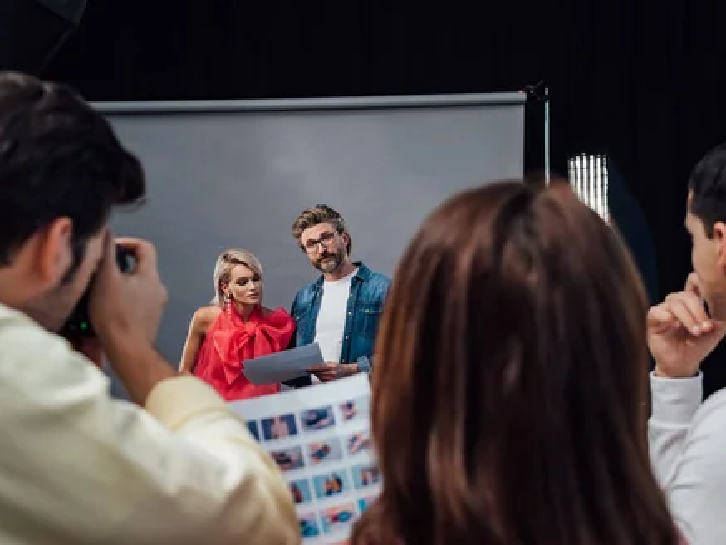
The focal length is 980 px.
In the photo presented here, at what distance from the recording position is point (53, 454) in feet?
2.10

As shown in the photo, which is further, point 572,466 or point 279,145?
point 279,145

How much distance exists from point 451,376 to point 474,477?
2.7 inches

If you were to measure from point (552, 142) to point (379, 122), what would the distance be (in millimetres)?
843

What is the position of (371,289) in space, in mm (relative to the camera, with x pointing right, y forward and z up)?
(34, 4031, -72)

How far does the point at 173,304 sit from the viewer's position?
452cm

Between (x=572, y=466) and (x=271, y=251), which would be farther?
(x=271, y=251)

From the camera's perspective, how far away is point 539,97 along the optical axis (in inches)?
174

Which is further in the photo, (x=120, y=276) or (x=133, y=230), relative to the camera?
(x=133, y=230)

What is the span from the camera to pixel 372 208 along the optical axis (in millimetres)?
4529

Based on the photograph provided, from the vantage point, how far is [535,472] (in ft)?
2.11

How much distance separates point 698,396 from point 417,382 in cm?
80

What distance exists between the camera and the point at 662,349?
137 cm

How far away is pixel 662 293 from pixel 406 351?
4.08 meters

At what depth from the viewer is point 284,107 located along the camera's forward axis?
4.51m

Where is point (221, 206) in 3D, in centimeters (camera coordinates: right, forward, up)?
(-65, 452, 30)

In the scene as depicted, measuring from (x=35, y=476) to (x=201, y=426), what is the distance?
150mm

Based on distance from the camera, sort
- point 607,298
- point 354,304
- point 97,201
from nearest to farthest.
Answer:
point 607,298 → point 97,201 → point 354,304

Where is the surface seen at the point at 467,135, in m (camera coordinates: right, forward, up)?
(0.48, 4.49, 0.63)

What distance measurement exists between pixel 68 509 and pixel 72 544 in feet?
0.10

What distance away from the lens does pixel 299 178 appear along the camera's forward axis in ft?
14.9

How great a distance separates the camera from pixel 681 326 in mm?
1377

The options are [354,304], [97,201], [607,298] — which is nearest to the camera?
[607,298]
